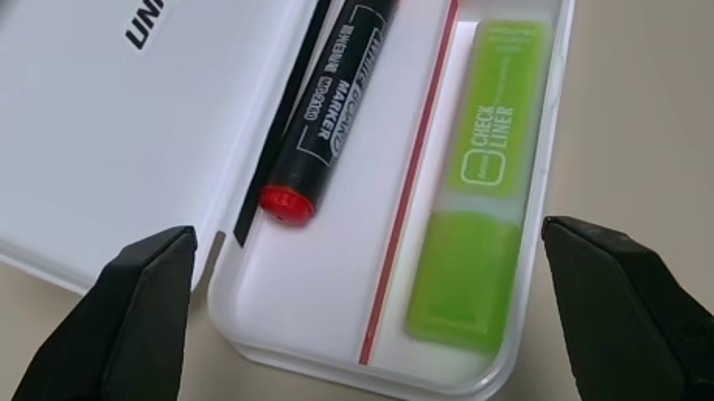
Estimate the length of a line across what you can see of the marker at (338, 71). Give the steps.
Actual size ≈ 1.8 cm
Edges: (316, 62), (367, 84)
Size in the image = √((367 − 316)² + (84 − 62)²) = 56 px
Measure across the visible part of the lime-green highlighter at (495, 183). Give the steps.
Actual size ≈ 2.4 cm
Edges: (444, 172), (528, 191)
Size in the image = √((528 − 444)² + (191 − 172)²) = 86 px
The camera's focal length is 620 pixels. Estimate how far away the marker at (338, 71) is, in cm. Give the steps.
Depth = focal length × actual size ÷ size in the image = 620 × 1.8 ÷ 56 = 19.9 cm
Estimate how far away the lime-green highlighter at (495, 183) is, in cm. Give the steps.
Depth = focal length × actual size ÷ size in the image = 620 × 2.4 ÷ 86 = 17.3 cm
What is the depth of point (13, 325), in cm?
19.8
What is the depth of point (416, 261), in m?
0.178
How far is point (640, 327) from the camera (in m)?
0.085
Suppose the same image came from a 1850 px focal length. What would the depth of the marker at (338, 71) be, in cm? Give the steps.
Depth = focal length × actual size ÷ size in the image = 1850 × 1.8 ÷ 56 = 59.5 cm
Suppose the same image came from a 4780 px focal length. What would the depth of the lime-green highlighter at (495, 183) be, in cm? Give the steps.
Depth = focal length × actual size ÷ size in the image = 4780 × 2.4 ÷ 86 = 133.4 cm
